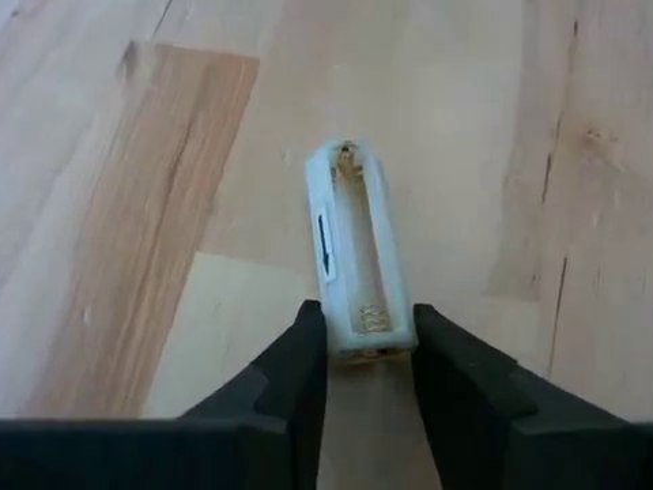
how far away is the holder near <357, 252> from the camera in this shot
(in centimetres) Leave out the unit.
10.5
quick check: the surface at <22, 136> or the surface at <204, 409> closer to cam?
surface at <204, 409>
what is distance of the surface at <142, 274> to the camera
(in centimetres) Leave out the unit.
11.8
The surface at <332, 166> is how far from the camera in centimetres? Leave out the unit.
11.4
Compute the depth of the surface at <162, 225> in camera coordinates. (in centimetres) Leave out the unit.
12.4
